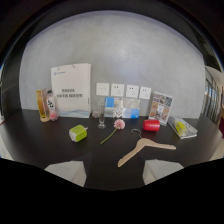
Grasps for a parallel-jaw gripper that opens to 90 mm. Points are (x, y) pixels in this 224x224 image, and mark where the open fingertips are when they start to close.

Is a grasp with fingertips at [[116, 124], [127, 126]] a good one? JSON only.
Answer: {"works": false, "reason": "finger_hits_object"}

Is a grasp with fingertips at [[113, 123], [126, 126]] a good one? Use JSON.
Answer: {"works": true}

